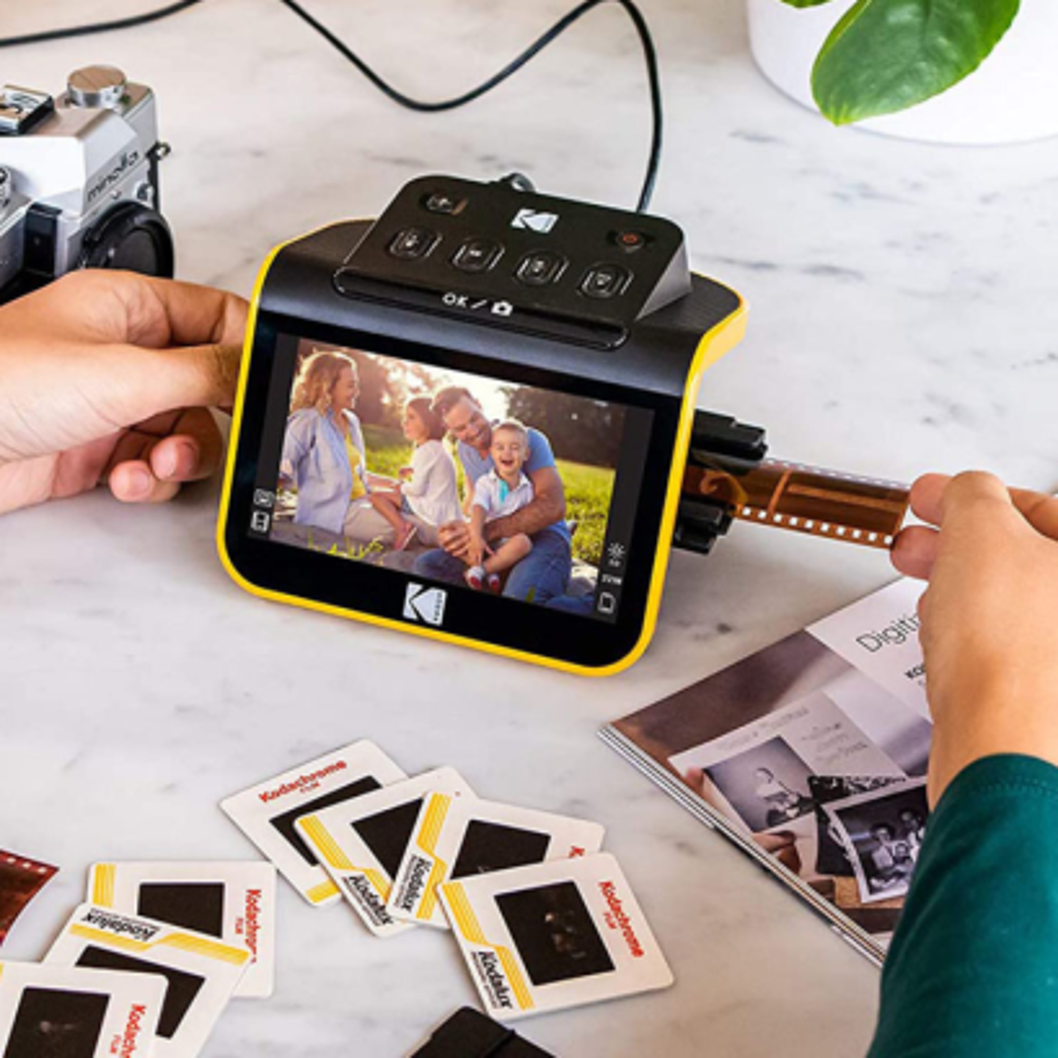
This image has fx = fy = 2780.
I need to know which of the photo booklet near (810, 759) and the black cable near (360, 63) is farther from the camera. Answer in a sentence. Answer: Checking the photo booklet near (810, 759) against the black cable near (360, 63), the farther from the camera turns out to be the black cable.
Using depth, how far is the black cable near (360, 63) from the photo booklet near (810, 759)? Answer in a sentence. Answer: A straight line from the black cable near (360, 63) to the photo booklet near (810, 759) would be 40.4 cm long.
